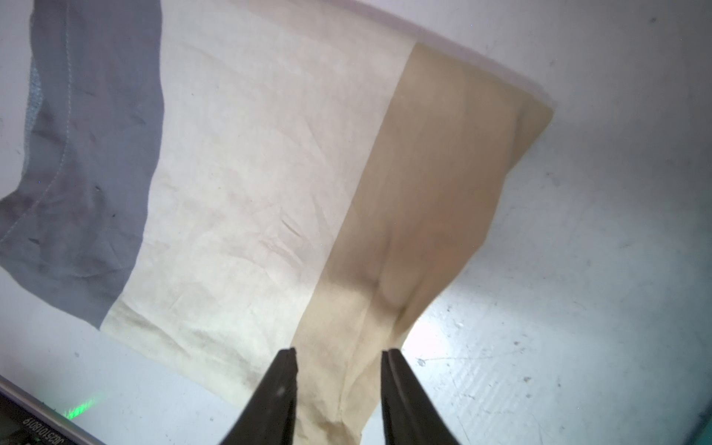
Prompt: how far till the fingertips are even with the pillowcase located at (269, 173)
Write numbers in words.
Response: three inches

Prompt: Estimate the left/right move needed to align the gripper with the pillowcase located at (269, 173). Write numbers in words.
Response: two inches to the left

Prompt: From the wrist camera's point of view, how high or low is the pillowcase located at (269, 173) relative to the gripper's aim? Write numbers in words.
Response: two inches up

